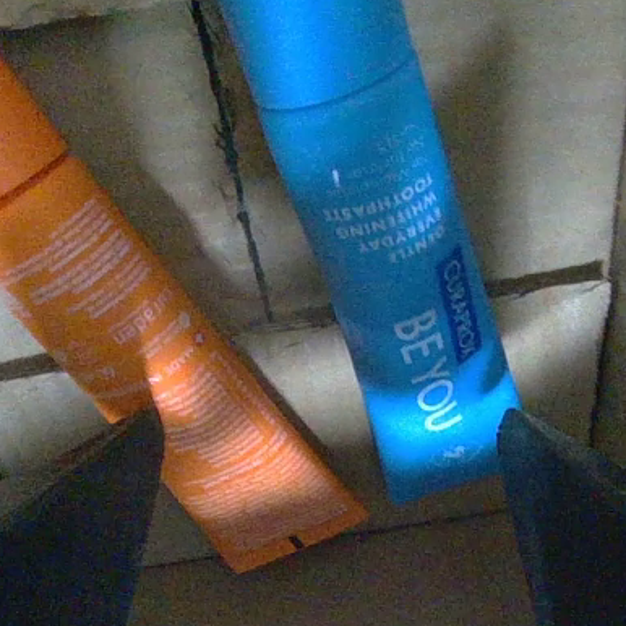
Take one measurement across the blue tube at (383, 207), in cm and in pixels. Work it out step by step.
True size ≈ 3.0 cm
Endpoints: (306, 231), (453, 186)
Size in the image = √((453 − 306)² + (231 − 186)²) = 154 px
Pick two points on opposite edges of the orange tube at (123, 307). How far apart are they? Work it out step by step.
True size ≈ 3.0 cm
Endpoints: (59, 362), (166, 271)
Size in the image = √((166 − 59)² + (362 − 271)²) = 140 px
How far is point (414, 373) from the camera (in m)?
0.146
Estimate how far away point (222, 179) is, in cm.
14.2
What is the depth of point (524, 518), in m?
0.130
